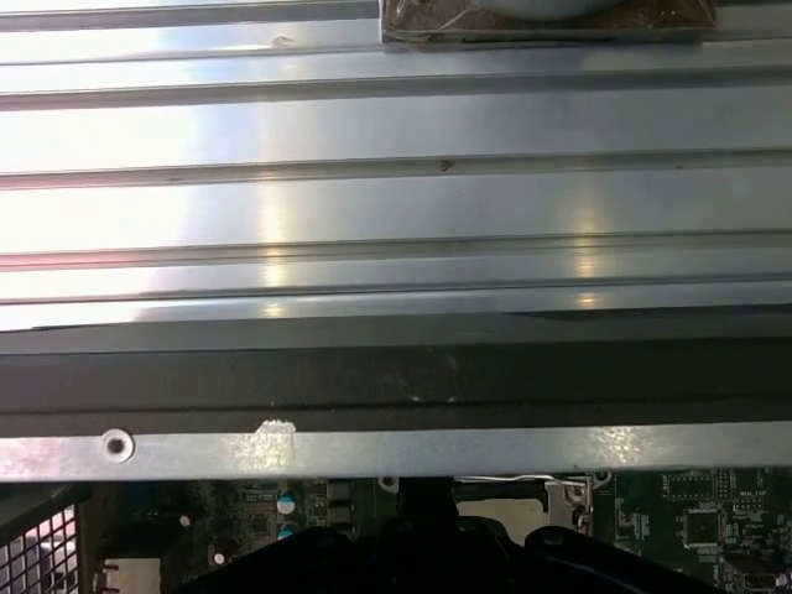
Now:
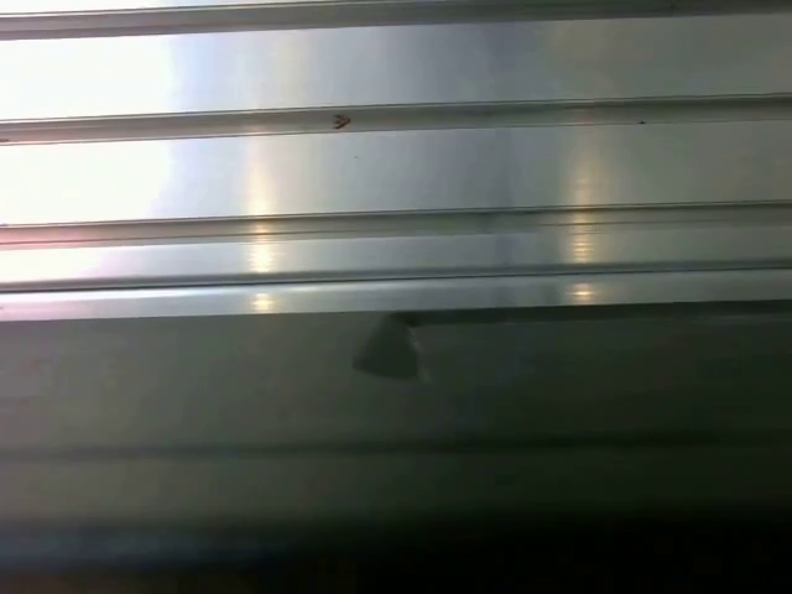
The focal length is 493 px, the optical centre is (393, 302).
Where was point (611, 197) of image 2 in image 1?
[653, 224]
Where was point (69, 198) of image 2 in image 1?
[234, 226]
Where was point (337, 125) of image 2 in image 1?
[442, 168]
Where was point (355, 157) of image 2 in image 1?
[457, 194]
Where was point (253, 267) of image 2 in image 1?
[372, 279]
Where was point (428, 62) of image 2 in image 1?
[514, 122]
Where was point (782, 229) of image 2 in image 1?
[784, 247]
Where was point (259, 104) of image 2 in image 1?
[384, 153]
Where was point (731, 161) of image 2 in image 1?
[744, 196]
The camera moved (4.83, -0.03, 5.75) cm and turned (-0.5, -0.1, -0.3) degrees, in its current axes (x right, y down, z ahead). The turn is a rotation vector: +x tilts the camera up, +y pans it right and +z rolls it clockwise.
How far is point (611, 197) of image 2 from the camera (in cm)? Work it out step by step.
In image 1: (653, 224)
Lens distortion: small
Corrected for the turn = (653, 224) rotated by (0.5, 0.1, 0.3) degrees = (655, 221)
Parallax in x = 655 - 611 = 44 px
Pixels from centre = 655 - 393 = 262 px
Depth = (focal length * move right - pixels from centre * move ahead) / parallax = (493 * 4.83 - 262 * 5.75) / 44 = (2381.19 - 1506.5) / 44 = 874.69 / 44 = 19.9 cm
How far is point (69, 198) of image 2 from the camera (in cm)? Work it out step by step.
In image 1: (234, 226)
Lens distortion: small
Corrected for the turn = (234, 226) rotated by (0.5, 0.1, 0.3) degrees = (235, 221)
Parallax in x = 235 - 69 = 166 px
Pixels from centre = 235 - 393 = -158 px
Depth = (focal length * move right - pixels from centre * move ahead) / parallax = (493 * 4.83 - (-158) * 5.75) / 166 = (2381.19 - (-908.5)) / 166 = 3289.69 / 166 = 19.8 cm
